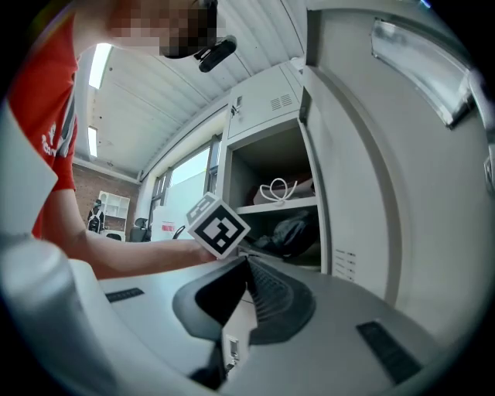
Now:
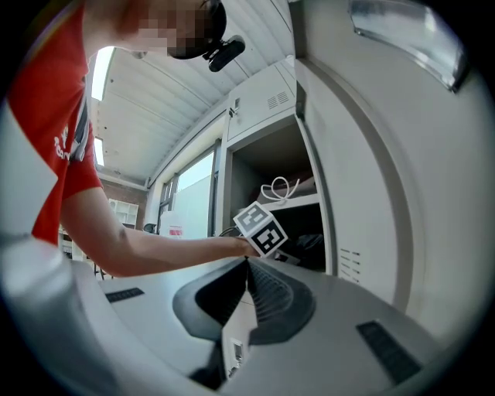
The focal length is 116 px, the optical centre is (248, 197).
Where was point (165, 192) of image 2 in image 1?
[157, 187]
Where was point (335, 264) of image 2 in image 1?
[330, 264]
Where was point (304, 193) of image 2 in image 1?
[301, 195]
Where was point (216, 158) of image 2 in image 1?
[212, 154]
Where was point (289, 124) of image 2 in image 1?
[291, 127]
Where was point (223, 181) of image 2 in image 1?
[223, 179]
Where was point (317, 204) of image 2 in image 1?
[315, 206]
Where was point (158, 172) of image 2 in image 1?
[152, 166]
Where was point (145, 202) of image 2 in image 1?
[137, 195]
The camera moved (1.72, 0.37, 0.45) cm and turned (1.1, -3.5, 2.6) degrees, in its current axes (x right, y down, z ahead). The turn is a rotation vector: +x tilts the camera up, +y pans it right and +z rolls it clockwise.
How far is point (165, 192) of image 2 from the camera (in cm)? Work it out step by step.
Same point in image 1: (157, 187)
Lens distortion: too large to triangulate
Depth by eye: about 306.5 cm
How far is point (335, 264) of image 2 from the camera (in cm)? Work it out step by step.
Same point in image 1: (330, 264)
Lens distortion: too large to triangulate
Depth by eye: about 15.3 cm
